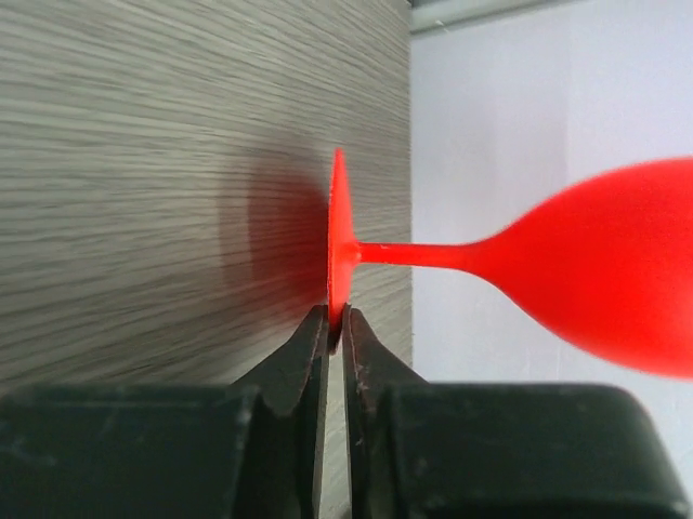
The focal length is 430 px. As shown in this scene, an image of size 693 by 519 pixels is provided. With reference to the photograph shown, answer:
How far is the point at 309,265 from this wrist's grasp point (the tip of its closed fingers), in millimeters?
30

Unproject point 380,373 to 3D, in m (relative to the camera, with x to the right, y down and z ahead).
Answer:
(0.008, 0.022, 0.087)

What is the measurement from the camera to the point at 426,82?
31.4cm

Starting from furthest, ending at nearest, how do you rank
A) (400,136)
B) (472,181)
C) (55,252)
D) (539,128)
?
(472,181)
(539,128)
(400,136)
(55,252)

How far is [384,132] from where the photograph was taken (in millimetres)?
227

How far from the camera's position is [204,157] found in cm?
12.4

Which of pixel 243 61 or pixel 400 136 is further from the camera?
pixel 400 136

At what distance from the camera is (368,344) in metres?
0.106

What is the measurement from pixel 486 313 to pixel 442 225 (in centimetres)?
7.3

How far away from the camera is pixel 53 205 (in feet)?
0.293

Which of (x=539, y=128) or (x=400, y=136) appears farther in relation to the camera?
(x=539, y=128)

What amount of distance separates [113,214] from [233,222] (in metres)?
0.040

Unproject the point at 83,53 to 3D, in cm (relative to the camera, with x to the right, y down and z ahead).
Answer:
(-5.7, -4.7, 9.3)

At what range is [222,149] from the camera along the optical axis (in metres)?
0.129

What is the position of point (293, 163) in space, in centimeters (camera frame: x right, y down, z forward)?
(-1.8, -3.8, 16.1)

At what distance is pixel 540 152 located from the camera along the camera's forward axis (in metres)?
0.285

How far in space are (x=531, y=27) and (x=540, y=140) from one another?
0.241 feet

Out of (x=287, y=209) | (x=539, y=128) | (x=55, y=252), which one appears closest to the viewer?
(x=55, y=252)

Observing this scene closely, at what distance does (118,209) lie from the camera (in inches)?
4.01

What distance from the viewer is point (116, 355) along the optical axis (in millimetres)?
103

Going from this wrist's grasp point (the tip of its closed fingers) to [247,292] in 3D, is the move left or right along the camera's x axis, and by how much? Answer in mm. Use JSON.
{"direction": "left", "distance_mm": 29}

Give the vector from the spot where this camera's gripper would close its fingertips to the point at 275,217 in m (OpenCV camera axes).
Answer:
(-0.021, -0.034, 0.003)

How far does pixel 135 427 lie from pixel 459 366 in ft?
1.059

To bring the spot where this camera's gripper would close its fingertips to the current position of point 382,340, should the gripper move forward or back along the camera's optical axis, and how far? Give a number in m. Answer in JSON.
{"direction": "back", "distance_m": 0.042}

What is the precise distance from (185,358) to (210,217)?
4.1 centimetres

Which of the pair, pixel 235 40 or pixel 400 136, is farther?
pixel 400 136
